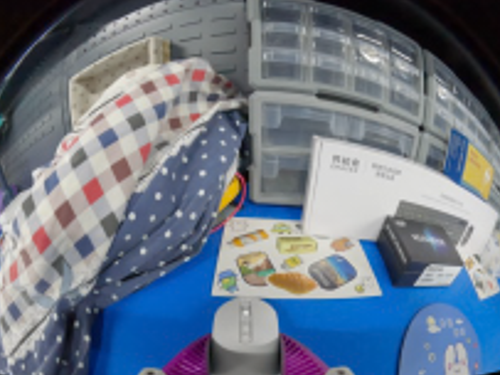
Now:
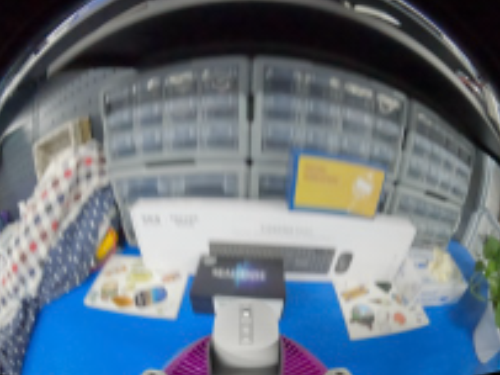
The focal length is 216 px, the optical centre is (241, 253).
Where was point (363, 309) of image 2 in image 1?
[477, 276]
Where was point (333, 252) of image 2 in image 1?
[466, 226]
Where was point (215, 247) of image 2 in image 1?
[402, 210]
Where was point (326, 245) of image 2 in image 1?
[465, 218]
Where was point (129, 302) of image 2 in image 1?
[304, 281]
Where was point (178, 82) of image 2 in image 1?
[365, 29]
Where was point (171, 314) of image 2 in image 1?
[375, 291]
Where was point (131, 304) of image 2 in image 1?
[312, 285]
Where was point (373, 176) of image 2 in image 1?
[490, 170]
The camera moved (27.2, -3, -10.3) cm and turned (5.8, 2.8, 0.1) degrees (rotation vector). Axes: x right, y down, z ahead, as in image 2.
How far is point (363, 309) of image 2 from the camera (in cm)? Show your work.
Match in image 1: (477, 276)
Lens distortion: too large to triangulate
Depth ≈ 33.8 cm
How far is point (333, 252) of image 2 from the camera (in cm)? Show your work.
Match in image 1: (466, 226)
Lens distortion: too large to triangulate
Depth ≈ 35.5 cm
